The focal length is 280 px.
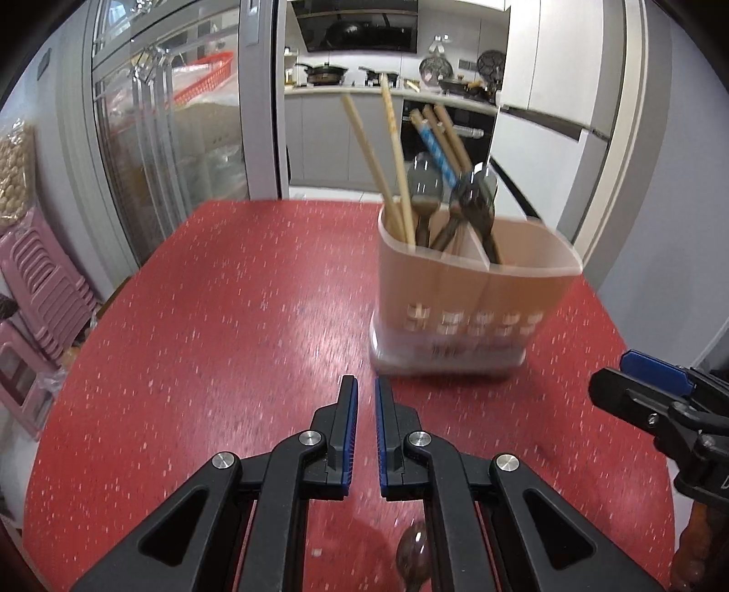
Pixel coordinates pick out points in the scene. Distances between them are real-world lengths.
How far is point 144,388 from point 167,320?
0.095 metres

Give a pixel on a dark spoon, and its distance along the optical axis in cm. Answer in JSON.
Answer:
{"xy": [424, 191], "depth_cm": 19.9}

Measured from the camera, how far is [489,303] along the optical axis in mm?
176

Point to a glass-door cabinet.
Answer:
(173, 137)

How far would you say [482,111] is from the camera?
4.337 ft

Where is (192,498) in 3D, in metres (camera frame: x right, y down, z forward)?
(-0.045, 0.049, 0.050)

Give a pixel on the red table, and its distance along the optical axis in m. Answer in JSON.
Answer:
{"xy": [228, 319], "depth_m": 0.284}

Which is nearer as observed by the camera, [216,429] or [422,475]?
[422,475]

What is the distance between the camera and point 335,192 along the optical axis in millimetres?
1891

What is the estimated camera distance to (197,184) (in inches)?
23.04

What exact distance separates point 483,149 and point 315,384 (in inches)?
73.46

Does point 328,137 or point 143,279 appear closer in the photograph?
point 143,279

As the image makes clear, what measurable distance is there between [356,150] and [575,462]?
6.488 ft

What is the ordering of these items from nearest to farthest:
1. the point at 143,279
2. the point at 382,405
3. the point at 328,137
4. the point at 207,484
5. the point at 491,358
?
the point at 207,484
the point at 382,405
the point at 491,358
the point at 143,279
the point at 328,137

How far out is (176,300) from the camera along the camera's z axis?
0.300 meters

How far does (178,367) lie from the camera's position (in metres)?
0.233

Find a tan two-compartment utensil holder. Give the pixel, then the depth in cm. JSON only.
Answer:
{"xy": [474, 292], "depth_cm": 16.9}

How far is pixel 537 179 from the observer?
614mm

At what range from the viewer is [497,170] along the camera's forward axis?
1003 mm

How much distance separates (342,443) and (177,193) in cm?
76.3

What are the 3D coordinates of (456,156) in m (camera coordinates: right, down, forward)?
(0.072, -0.125, 0.194)
